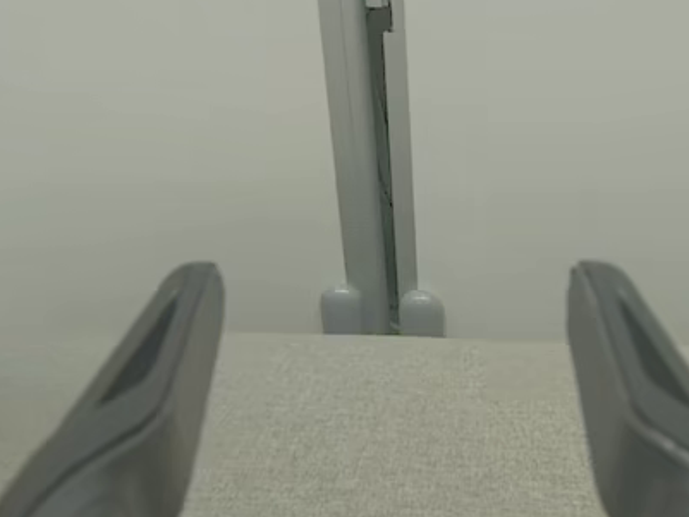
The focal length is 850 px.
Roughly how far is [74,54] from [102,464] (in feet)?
2.364

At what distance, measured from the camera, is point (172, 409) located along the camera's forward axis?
85 mm

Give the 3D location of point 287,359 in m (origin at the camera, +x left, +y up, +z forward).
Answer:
(0.028, -0.049, 0.421)

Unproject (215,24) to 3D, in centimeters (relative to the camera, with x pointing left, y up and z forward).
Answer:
(10.8, 19.5, 69.9)

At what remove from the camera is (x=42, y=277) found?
2.771 ft

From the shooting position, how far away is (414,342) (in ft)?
1.427

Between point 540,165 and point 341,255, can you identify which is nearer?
point 540,165

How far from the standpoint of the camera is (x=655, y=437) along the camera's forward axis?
0.259ft

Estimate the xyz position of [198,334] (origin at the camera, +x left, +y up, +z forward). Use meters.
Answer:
(0.016, -0.008, 0.096)

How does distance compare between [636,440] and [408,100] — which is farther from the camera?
[408,100]

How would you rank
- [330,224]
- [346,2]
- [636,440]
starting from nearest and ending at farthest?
[636,440]
[346,2]
[330,224]

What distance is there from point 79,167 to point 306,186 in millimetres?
214

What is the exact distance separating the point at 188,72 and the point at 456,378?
1.424 ft

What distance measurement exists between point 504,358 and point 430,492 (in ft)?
0.389

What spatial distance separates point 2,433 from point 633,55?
499mm

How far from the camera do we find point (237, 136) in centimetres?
73.7

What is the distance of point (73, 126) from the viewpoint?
0.767 m

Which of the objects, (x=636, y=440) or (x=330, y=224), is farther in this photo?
(x=330, y=224)

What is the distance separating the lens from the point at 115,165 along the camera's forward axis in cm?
77.4

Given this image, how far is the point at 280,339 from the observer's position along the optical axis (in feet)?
1.491

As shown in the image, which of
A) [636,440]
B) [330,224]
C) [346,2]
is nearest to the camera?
[636,440]

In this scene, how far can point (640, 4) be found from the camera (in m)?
0.608

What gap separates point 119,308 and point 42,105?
20.6cm
